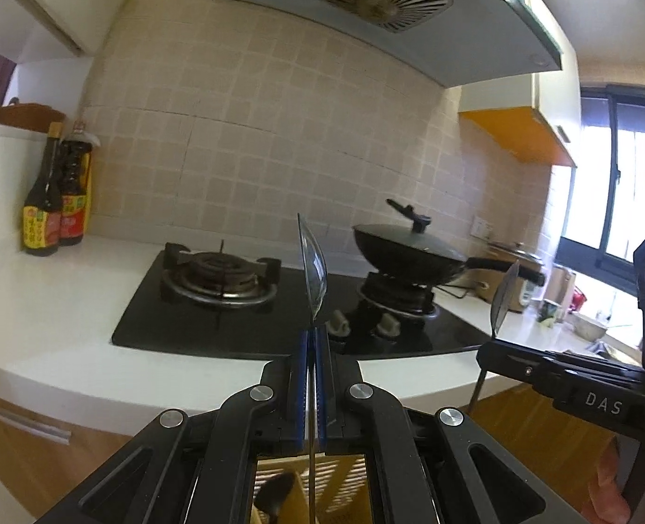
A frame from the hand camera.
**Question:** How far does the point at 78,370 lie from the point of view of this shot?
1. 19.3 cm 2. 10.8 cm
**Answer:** 1

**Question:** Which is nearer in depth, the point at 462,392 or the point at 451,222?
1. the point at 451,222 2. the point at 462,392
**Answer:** 2

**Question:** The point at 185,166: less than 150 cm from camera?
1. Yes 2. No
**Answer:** 1

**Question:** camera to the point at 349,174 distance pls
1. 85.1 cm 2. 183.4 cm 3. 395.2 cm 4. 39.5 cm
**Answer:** 1

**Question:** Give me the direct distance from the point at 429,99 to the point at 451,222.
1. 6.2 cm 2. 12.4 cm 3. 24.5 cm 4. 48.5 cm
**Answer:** 4

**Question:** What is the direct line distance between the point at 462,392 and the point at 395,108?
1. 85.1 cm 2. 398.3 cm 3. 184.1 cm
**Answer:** 1

